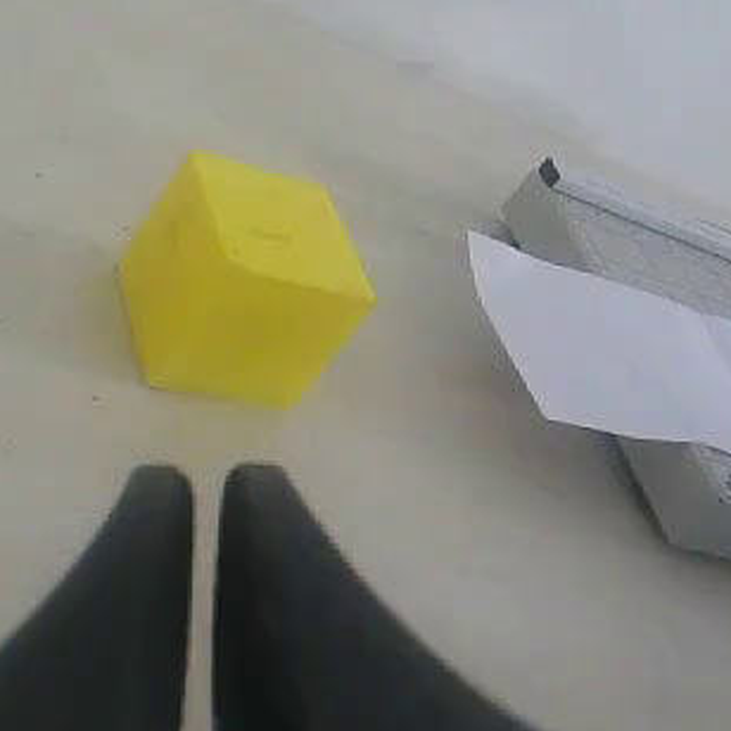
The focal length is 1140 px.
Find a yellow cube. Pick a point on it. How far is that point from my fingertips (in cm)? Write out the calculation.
Where the fingertips would meet: at (207, 550), depth ≈ 12.1 cm
Yellow cube: at (243, 285), depth ≈ 36.6 cm
Ahead = object depth - fingertip depth = 36.6 - 12.1 = 24.5 cm
Right of the fingertips ≈ 1.1 cm
Down from the fingertips ≈ -2.8 cm
Distance = √(ahead² + right² + down²) = √(24.5² + 1.1² + (-2.8)²) = 24.7 cm
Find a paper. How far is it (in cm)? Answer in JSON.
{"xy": [613, 357], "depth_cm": 50.1}
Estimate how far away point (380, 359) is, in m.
0.481
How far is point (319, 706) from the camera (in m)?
0.072
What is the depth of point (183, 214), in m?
0.392
